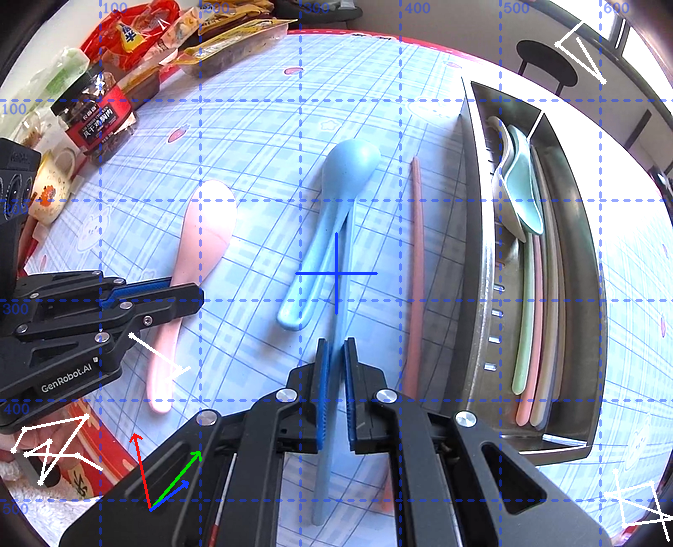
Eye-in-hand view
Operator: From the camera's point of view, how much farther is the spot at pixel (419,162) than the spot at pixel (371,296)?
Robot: 32 millimetres
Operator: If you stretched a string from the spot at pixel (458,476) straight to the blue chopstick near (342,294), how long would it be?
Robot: 104 millimetres
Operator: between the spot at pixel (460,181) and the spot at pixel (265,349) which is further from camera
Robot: The spot at pixel (460,181)
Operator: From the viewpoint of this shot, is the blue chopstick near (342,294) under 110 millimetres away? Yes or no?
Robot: No
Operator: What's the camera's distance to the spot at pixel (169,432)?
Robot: 116 millimetres
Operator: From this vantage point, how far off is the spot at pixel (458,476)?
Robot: 51 millimetres
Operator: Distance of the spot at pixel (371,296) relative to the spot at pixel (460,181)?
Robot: 112 millimetres
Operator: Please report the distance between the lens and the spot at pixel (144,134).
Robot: 231 millimetres
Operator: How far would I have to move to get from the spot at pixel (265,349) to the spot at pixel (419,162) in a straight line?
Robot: 165 millimetres
